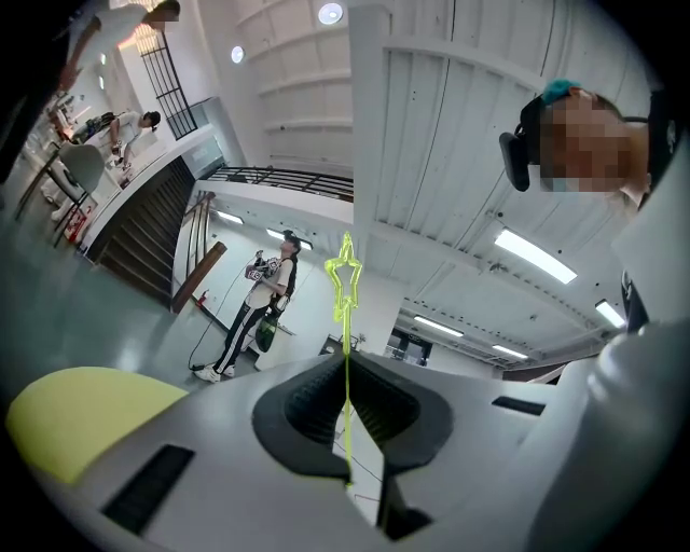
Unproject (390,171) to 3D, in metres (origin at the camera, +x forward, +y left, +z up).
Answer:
(1.543, -0.523, 1.101)

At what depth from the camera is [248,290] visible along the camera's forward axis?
122.57 inches

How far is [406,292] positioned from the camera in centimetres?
329.2

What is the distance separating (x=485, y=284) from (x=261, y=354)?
11.720ft

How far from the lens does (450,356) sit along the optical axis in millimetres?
4061

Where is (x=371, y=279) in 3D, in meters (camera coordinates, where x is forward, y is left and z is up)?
(3.129, -0.569, -0.116)

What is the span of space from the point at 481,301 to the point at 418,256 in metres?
1.515

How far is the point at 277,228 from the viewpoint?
358.9cm

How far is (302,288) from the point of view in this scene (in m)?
3.098

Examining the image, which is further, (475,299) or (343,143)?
(343,143)

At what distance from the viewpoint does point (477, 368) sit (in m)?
3.763

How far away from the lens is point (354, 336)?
2602 millimetres

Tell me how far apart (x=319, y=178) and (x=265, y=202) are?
1.275m

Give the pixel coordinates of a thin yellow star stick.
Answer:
[345, 283]

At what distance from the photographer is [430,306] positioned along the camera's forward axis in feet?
10.832

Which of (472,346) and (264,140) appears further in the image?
(264,140)

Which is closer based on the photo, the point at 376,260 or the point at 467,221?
the point at 467,221

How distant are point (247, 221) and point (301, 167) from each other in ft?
11.043
